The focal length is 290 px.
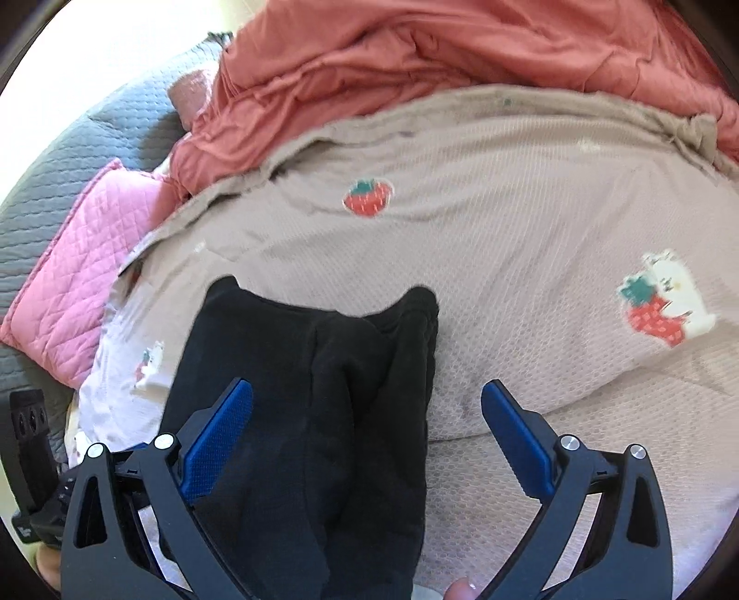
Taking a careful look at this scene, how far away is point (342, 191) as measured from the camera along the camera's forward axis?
0.325 metres

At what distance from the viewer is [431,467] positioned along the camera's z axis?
5.90 inches

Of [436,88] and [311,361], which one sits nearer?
[311,361]

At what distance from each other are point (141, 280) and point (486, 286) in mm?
643

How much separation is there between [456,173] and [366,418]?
25.3 centimetres

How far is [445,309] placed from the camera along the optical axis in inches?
7.89

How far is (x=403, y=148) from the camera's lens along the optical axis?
0.325 m

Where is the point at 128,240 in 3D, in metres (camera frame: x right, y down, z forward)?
(-0.637, -0.167, 0.540)

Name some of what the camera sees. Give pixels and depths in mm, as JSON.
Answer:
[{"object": "garment", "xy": [324, 416], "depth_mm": 140}, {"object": "strawberry", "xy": [368, 197], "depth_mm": 299}]

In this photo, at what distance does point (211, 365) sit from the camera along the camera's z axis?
18.4 cm

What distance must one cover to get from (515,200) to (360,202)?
16.4 cm

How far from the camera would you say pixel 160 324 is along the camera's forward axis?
1.189 ft

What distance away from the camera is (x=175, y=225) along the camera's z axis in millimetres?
466

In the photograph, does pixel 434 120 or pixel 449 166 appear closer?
pixel 449 166

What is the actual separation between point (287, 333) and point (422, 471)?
120 mm

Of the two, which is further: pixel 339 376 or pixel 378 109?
pixel 378 109

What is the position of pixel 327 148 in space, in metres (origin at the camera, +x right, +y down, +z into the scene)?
(-0.061, -0.236, 0.383)

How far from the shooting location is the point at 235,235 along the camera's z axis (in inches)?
14.92
